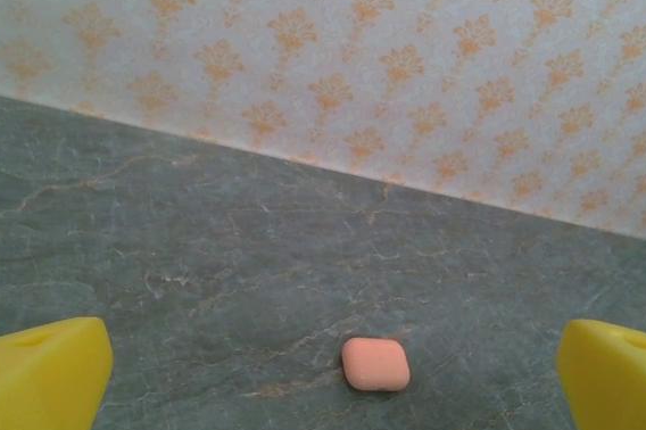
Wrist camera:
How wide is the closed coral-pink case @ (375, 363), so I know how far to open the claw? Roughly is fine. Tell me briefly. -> Looks like 43mm.
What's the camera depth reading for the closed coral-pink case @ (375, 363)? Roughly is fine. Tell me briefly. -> That's 383mm.
